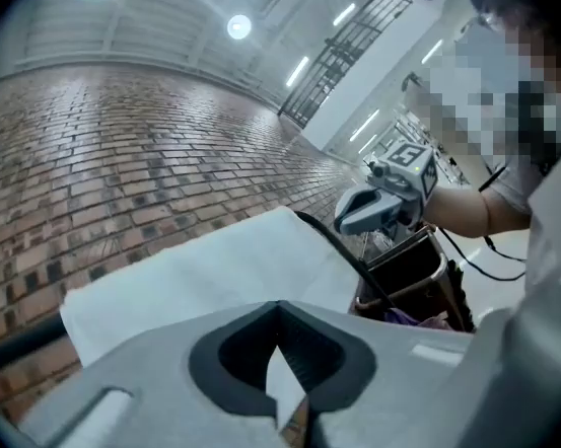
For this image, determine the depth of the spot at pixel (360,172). 468.1 cm
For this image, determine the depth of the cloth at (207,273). 16.7 cm
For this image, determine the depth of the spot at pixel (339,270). 29.9 cm
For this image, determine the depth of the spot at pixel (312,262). 28.2 cm
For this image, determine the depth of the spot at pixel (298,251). 28.2 cm
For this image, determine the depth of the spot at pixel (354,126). 324.1 cm
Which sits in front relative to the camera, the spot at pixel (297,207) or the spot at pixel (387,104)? the spot at pixel (297,207)
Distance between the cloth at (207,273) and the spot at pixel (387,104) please 518.8 cm
